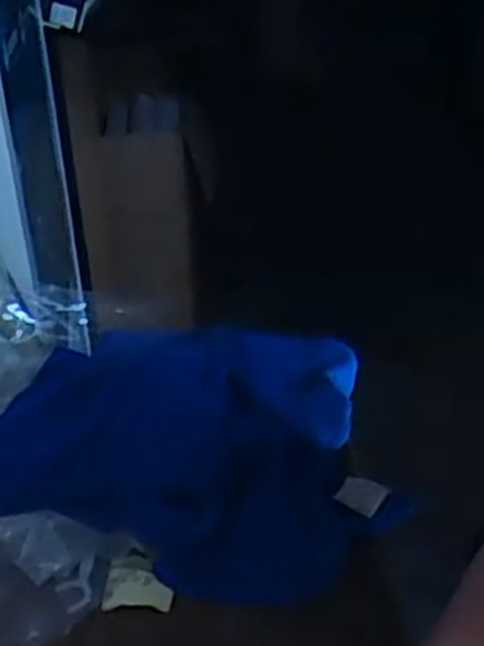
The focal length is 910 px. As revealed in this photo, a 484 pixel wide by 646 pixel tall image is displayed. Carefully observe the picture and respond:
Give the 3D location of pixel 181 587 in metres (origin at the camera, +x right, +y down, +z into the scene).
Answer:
(-0.032, 0.142, 0.476)

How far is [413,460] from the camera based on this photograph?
6.352ft

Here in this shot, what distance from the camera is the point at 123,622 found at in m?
0.459

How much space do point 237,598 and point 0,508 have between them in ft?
0.474

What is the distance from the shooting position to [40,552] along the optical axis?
46.5cm

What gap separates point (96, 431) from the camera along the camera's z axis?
0.545 metres

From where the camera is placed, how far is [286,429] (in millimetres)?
551

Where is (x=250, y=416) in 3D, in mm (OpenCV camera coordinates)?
(5, 57, 551)

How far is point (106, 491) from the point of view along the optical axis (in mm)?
506

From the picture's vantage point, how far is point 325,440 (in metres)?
0.552

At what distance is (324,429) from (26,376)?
0.723 feet

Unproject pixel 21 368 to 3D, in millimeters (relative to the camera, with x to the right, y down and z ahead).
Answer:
(-159, 33, 647)

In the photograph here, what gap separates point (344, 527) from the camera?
19.72 inches

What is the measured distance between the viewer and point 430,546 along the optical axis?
1.628 feet
